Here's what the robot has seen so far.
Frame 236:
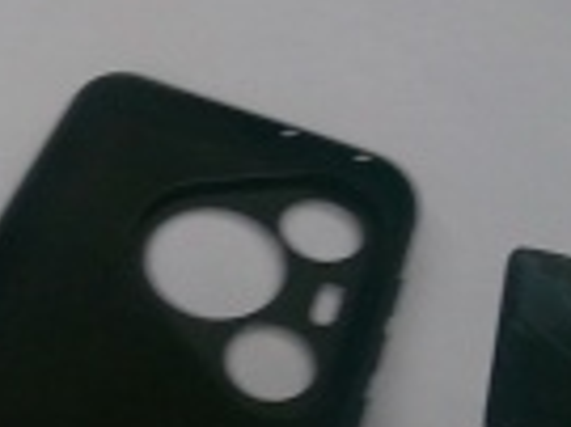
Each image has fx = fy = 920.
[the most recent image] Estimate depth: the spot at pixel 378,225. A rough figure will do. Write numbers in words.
twenty-one centimetres
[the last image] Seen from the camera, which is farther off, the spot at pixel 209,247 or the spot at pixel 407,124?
the spot at pixel 407,124
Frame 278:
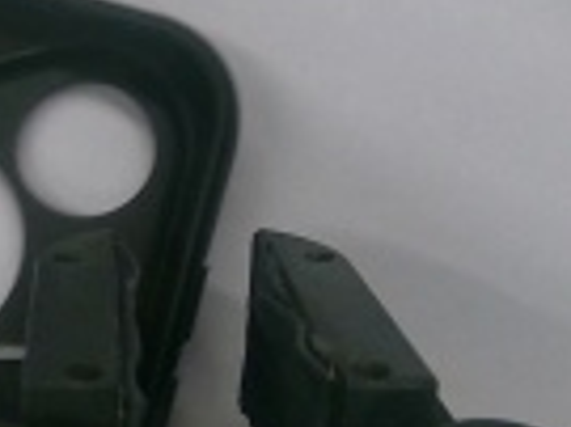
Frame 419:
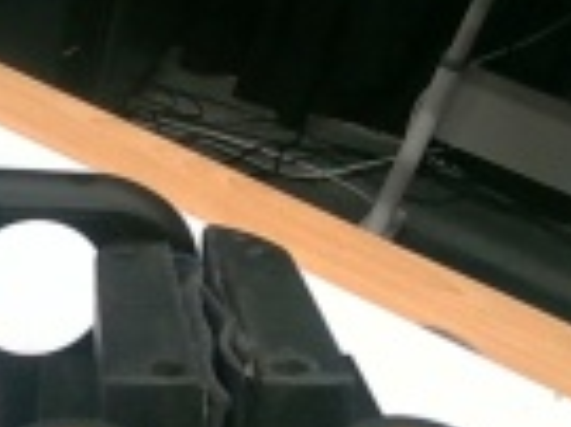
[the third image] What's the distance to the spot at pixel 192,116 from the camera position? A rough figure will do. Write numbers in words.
two hundred thirteen centimetres
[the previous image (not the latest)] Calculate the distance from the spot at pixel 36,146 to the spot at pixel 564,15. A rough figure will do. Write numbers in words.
seven centimetres
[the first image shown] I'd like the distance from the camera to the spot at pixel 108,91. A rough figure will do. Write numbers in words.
twenty-two centimetres
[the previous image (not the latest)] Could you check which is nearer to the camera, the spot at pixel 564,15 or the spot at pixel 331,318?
the spot at pixel 331,318
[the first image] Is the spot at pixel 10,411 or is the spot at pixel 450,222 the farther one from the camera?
the spot at pixel 450,222
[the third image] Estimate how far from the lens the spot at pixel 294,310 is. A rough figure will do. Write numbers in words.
nine centimetres
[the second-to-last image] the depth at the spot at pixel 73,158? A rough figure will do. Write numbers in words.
twelve centimetres
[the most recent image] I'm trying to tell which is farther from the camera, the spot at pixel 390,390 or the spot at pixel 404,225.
the spot at pixel 404,225
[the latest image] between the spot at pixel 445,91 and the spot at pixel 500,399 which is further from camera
the spot at pixel 445,91
